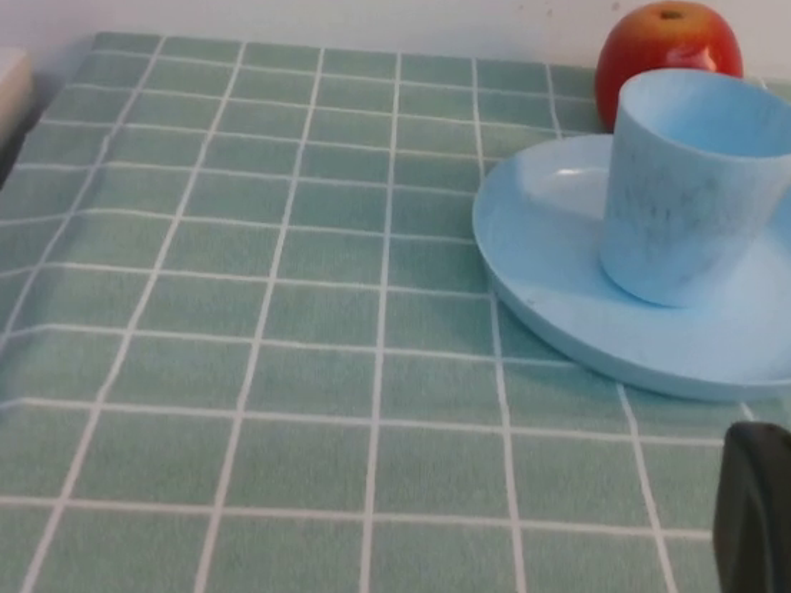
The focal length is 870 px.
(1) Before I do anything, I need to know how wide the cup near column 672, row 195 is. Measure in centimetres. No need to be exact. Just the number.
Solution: 7
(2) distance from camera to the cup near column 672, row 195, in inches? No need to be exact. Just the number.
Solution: 14
